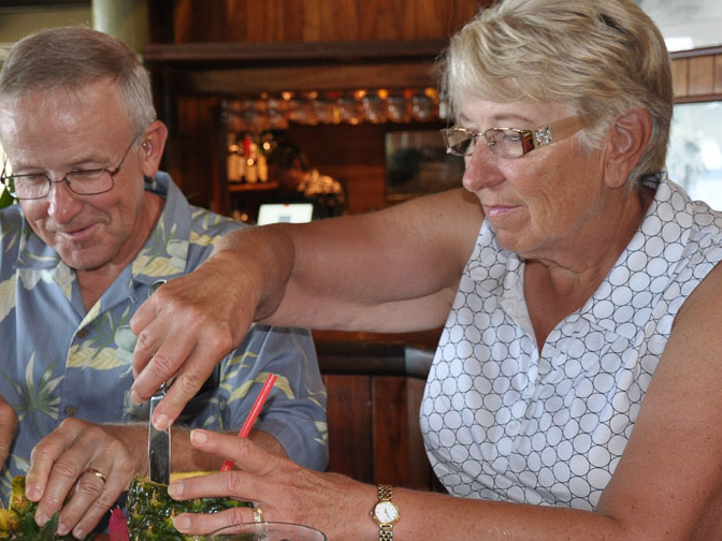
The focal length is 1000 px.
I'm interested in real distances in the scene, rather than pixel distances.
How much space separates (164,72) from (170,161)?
1.64 feet

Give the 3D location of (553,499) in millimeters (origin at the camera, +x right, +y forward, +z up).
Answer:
(271, 1419, -323)

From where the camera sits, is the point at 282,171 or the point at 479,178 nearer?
the point at 479,178

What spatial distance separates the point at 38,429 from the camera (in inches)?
67.8

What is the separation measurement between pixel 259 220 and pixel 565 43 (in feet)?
16.1

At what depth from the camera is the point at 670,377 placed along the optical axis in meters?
1.22

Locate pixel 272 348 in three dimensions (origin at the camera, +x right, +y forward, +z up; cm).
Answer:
(-15, 169, -13)

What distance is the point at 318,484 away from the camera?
1.08m

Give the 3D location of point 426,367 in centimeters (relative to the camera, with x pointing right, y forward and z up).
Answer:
(15, 237, -23)

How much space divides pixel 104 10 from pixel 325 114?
1.35 metres

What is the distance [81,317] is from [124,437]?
20.9 inches

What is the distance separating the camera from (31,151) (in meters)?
1.61

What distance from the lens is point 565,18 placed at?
1371mm

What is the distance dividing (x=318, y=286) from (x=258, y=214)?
199 inches

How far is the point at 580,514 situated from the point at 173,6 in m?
5.10

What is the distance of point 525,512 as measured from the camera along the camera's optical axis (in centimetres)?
112

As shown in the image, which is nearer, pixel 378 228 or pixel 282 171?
pixel 378 228

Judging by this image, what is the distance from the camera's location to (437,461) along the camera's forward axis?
1.59m

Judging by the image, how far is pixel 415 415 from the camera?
246cm

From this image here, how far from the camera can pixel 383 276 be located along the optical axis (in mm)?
1714

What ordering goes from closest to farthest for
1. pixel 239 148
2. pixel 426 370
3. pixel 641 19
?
pixel 641 19, pixel 426 370, pixel 239 148

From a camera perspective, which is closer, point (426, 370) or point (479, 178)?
point (479, 178)

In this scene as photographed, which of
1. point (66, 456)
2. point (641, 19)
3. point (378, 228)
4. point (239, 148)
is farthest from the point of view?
point (239, 148)
